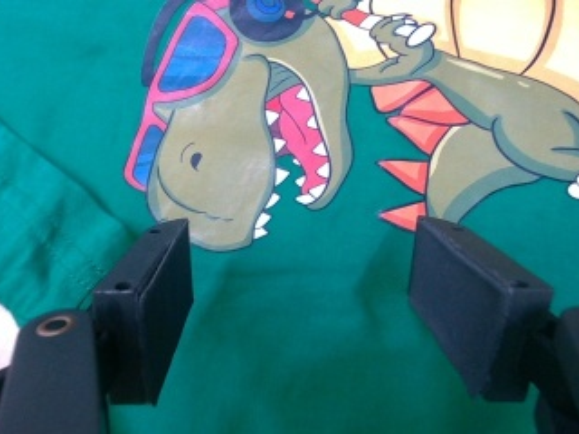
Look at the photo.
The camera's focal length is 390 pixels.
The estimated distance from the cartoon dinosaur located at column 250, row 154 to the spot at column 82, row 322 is 8.5 centimeters.
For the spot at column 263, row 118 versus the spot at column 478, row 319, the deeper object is the spot at column 263, row 118.
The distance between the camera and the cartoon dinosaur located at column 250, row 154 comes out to 13.3 centimeters.
